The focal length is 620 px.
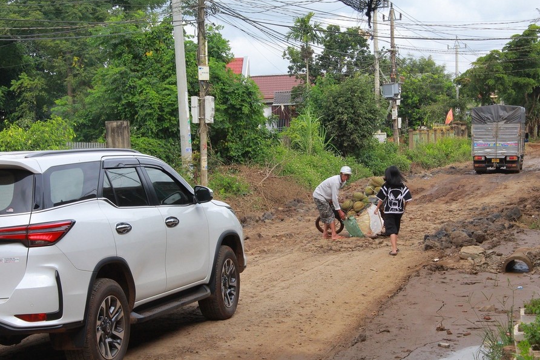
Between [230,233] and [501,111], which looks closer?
[230,233]

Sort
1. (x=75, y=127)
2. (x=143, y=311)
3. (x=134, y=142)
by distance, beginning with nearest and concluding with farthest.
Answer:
(x=143, y=311)
(x=134, y=142)
(x=75, y=127)

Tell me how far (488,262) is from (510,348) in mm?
5294

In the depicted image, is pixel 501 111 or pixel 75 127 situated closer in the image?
pixel 75 127

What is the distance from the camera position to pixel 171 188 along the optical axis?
6.85 meters

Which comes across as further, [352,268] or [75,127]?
[75,127]

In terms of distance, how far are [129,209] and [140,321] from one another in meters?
1.06

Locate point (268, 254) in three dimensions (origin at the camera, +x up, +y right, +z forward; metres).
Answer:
(-1.54, -0.03, 12.68)

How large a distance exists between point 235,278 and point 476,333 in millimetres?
2946

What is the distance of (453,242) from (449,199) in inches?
419

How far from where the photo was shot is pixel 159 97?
1941cm

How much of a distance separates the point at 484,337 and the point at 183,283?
3193mm

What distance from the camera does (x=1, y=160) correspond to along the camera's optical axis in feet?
16.1

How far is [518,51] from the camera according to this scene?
167 ft

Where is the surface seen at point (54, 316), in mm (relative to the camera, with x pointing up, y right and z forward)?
(-1039, -1637, 4687)

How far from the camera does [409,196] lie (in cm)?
1191

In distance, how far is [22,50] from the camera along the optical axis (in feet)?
110

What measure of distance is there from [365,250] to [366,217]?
5.52 ft

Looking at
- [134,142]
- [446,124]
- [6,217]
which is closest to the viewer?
[6,217]

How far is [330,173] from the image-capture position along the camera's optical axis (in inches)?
1017

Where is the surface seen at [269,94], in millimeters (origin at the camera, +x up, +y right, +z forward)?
(8232, -87, 59516)

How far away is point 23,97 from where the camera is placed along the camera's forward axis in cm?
3237

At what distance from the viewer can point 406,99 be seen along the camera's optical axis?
5408 cm
